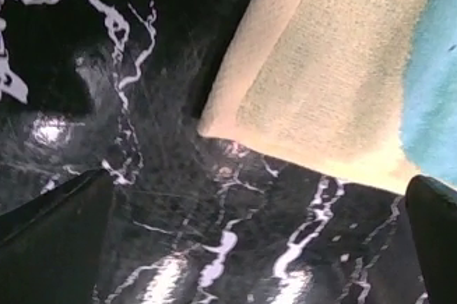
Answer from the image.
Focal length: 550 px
Prompt: Which way is the towel at pixel x=324, y=85, left or right of the gripper jaws?
Response: right

Prompt: I need the approach-axis distance from the fingertips to the towel at pixel x=324, y=85.
Response: 0.053 m

